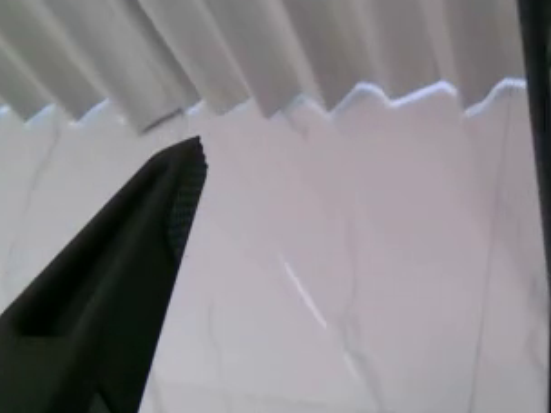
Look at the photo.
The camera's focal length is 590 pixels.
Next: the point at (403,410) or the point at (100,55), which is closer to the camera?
The point at (403,410), I think.
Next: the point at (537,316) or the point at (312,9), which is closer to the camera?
The point at (537,316), I think.
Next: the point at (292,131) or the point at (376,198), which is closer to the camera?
The point at (376,198), I think.
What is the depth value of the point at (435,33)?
Maybe 129 cm.
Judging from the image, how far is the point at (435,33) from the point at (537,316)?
They're about 67 cm apart.
